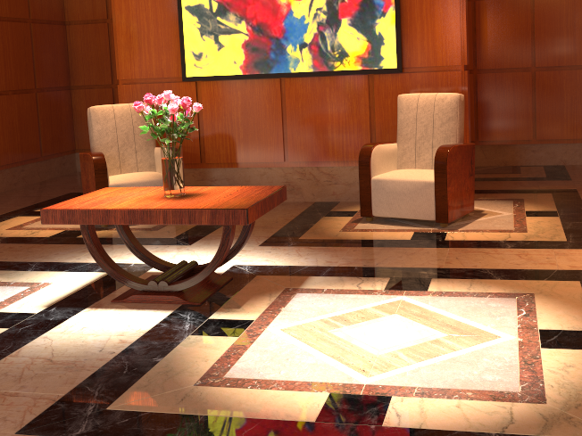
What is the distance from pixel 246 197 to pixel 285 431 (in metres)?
1.78

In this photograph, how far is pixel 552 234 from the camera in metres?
5.41

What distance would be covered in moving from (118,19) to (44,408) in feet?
16.2

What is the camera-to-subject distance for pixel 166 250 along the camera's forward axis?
5571 mm

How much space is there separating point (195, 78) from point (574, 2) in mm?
4166

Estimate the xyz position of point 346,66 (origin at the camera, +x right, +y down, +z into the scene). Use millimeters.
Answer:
(479, -1304, 6713)

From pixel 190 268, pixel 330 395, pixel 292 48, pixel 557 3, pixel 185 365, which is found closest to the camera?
pixel 330 395

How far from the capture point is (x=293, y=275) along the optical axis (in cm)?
474

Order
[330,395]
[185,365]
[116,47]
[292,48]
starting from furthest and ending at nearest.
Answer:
[116,47], [292,48], [185,365], [330,395]

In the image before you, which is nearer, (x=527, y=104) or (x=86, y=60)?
(x=527, y=104)

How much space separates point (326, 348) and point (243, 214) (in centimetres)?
85

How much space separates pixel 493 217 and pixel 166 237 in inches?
98.1

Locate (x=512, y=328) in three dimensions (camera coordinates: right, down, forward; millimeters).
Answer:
(1013, 504, 3629)

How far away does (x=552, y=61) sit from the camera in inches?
329

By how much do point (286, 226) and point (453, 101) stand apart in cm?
161

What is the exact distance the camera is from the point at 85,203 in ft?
14.4

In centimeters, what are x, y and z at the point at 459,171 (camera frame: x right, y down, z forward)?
(125, -34, 584)

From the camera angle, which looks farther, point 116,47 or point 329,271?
point 116,47

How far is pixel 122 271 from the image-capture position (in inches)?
175

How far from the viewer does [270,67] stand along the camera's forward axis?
22.6 ft

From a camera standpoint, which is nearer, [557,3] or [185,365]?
[185,365]

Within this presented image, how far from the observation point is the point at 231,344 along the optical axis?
3.65 m

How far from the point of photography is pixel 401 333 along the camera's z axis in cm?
365
